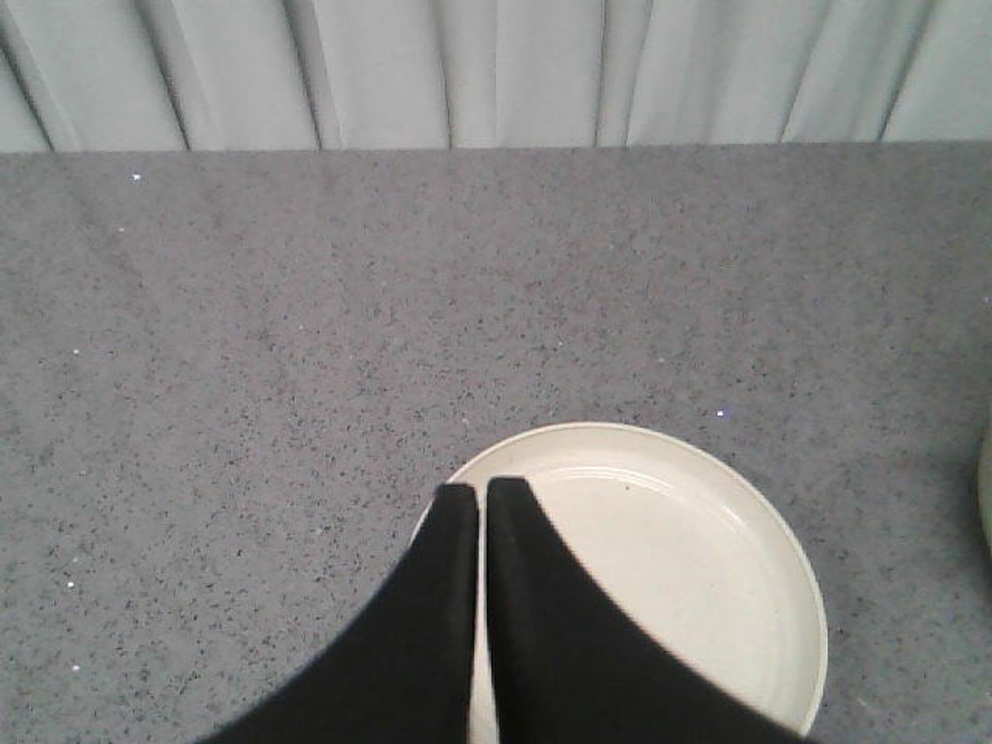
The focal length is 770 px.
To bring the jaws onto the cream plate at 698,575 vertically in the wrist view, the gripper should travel 17.9 centimeters down.
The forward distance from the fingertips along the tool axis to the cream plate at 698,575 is 21.0 centimeters.
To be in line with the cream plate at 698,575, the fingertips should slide 11.2 centimeters right.
